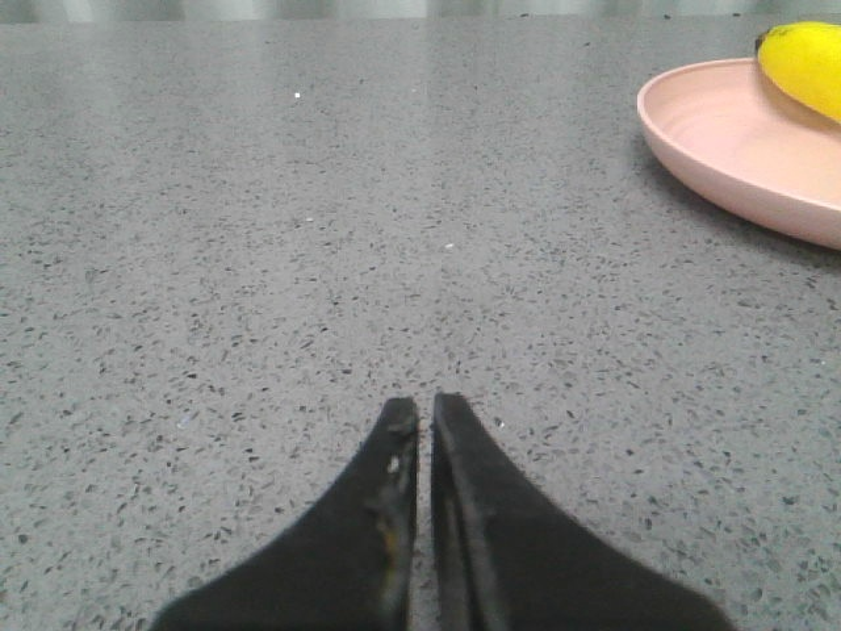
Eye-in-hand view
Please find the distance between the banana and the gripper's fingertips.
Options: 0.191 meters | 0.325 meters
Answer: 0.325 meters
